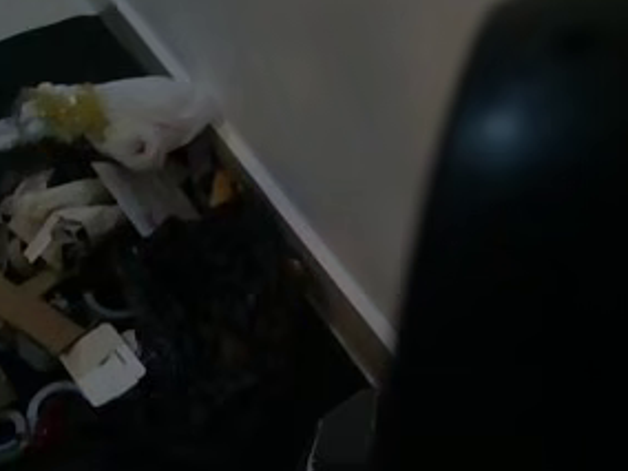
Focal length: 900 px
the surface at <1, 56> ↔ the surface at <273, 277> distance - 25.2 in.
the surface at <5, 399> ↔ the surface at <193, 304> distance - 8.0 in.
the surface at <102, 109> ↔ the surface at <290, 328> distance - 12.3 in.
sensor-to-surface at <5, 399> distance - 35.2 in.
